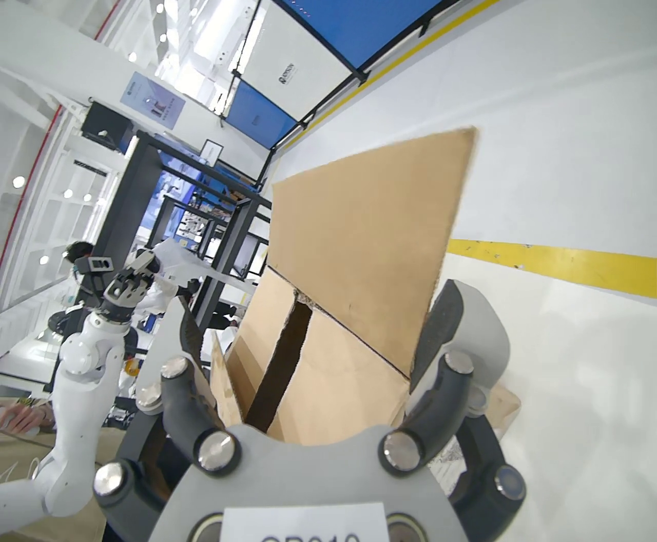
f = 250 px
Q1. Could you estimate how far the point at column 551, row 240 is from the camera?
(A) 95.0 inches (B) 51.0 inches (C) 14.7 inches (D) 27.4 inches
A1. D

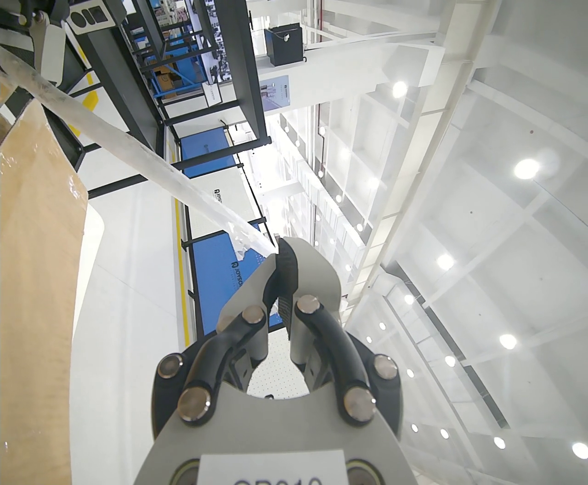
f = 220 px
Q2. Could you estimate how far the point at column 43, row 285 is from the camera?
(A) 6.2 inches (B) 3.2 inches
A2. A

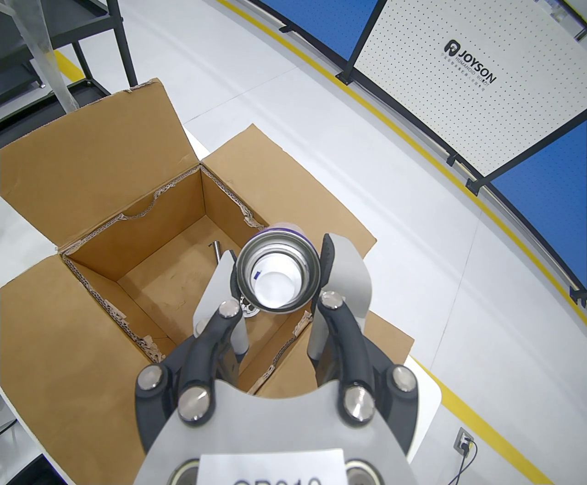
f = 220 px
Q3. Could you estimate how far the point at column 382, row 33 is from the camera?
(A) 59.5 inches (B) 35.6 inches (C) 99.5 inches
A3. A

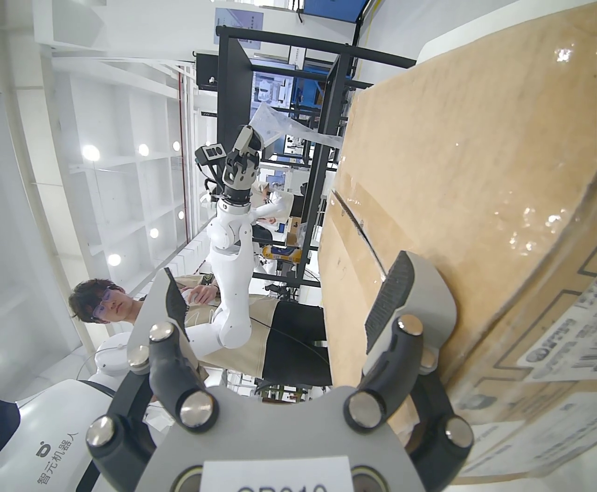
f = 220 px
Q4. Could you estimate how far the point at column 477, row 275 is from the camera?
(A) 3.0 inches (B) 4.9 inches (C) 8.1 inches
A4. A

